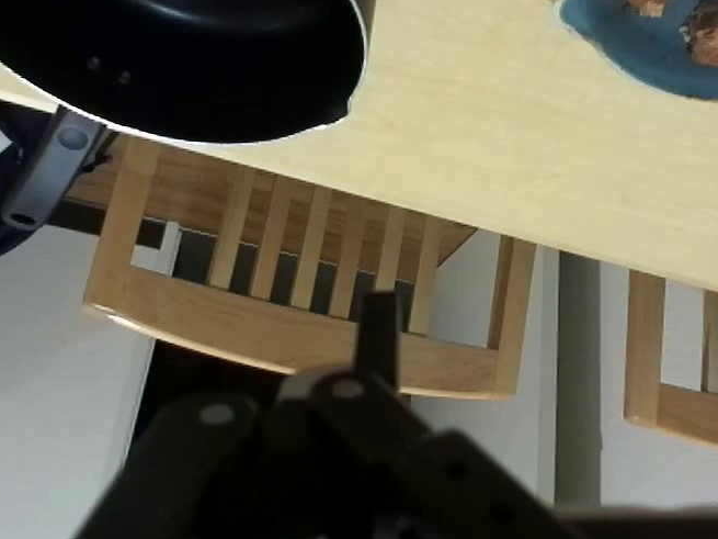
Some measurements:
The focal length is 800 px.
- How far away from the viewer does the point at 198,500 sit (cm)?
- About 9.8 centimeters
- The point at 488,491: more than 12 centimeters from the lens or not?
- No
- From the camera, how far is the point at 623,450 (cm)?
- About 168.9 centimeters
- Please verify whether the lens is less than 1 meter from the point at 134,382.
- No
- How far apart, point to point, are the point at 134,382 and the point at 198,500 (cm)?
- About 236.3 centimeters
